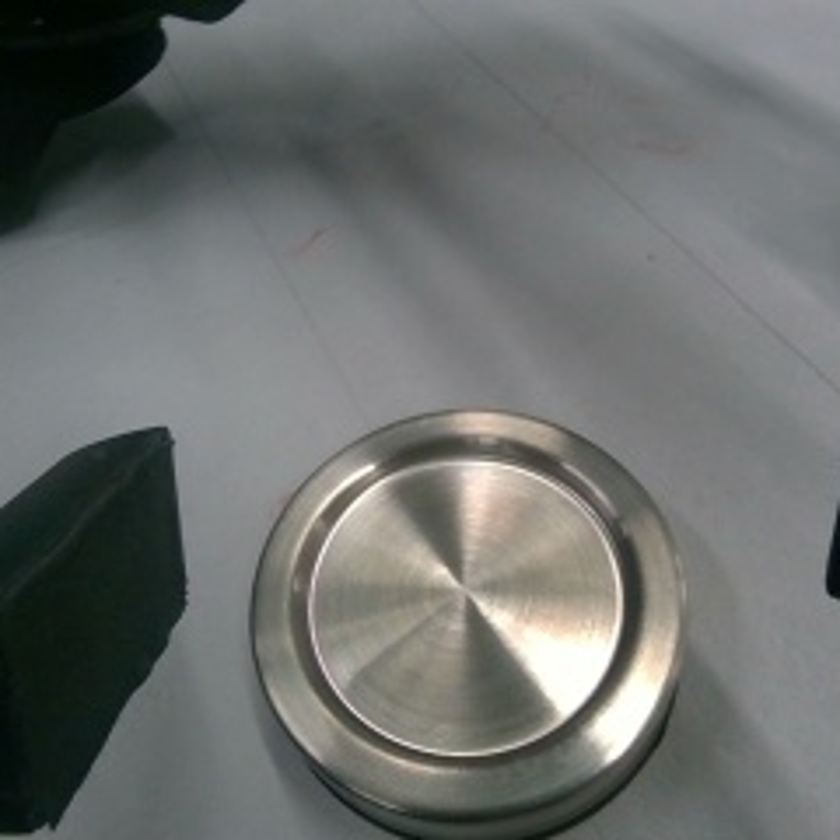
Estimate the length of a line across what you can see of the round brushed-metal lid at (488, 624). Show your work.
Real size ≈ 6.9 cm
Edge pixels: (253, 624), (680, 624)
Size in the image = 680 - 253 = 427 px
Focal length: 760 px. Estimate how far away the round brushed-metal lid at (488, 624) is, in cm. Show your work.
Distance from the camera = focal length * real size / size in the image = 760 * 6.9 / 427 = 12.3 cm
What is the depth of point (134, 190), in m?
0.231
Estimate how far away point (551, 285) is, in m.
0.191
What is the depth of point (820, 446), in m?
0.155
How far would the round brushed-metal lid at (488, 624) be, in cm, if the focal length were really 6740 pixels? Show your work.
Distance from the camera = focal length * real size / size in the image = 6740 * 6.9 / 427 = 108.9 cm
